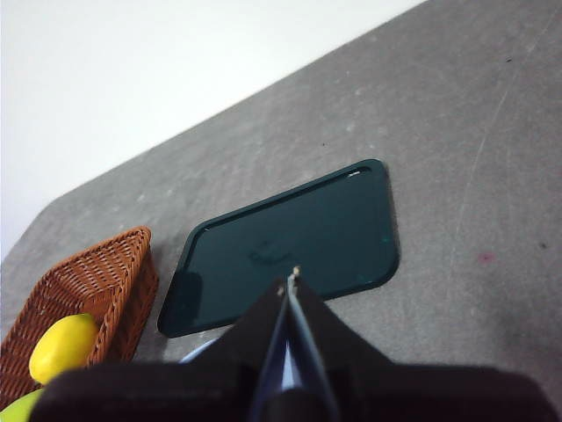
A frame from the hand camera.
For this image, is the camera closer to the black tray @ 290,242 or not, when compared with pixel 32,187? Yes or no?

Yes

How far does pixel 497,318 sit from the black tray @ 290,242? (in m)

0.206

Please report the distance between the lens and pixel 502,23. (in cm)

49.0

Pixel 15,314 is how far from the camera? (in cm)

67.3

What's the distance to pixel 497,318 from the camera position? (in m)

0.260

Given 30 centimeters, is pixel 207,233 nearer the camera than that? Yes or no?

No

